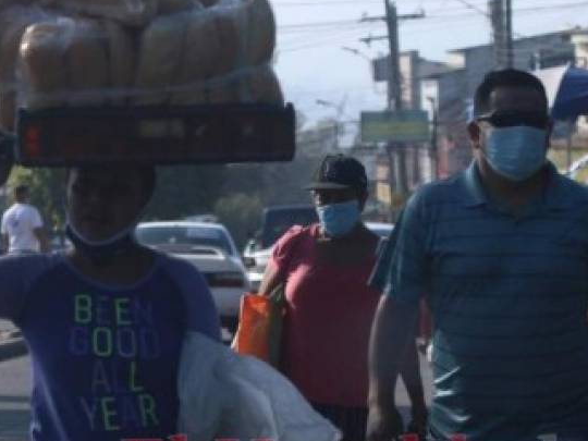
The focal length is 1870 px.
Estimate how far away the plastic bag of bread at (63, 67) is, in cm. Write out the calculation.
Edge pixels: (16, 61), (109, 61)
Physical size ~ 22.7 cm
Size in pixels = 109 - 16 = 93 px
Distance = focal length * physical size / size in pixels = 1870 * 22.7 / 93 = 456.4 cm
